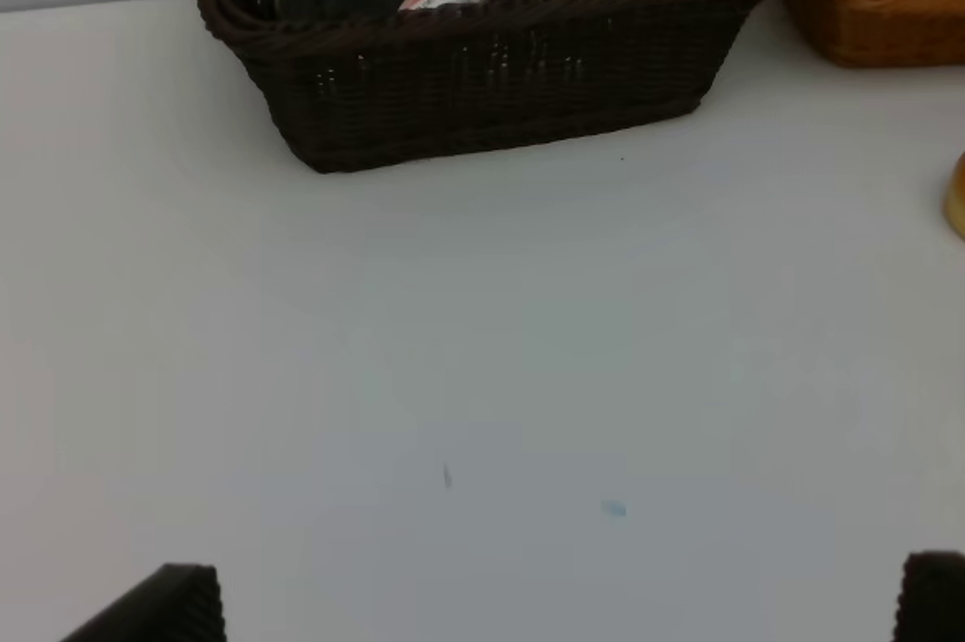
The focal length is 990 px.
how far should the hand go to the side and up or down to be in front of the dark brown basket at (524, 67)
Left by 0.4 cm, up by 1.1 cm.
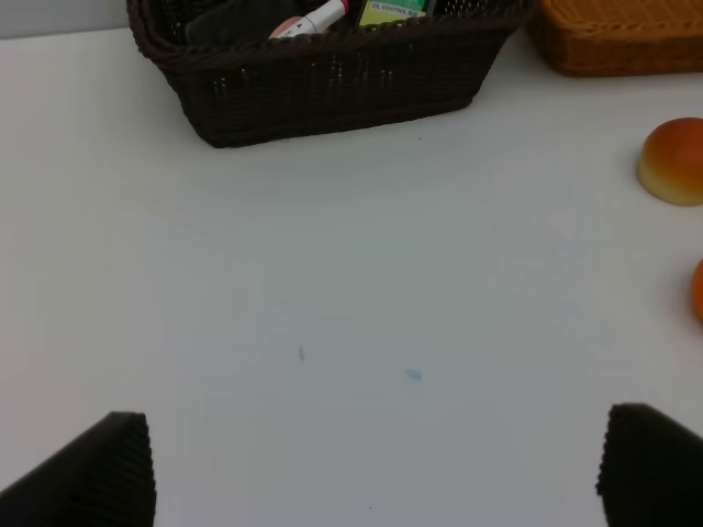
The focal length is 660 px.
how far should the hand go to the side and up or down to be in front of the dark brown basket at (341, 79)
Left by 1.3 cm, up by 0.9 cm.
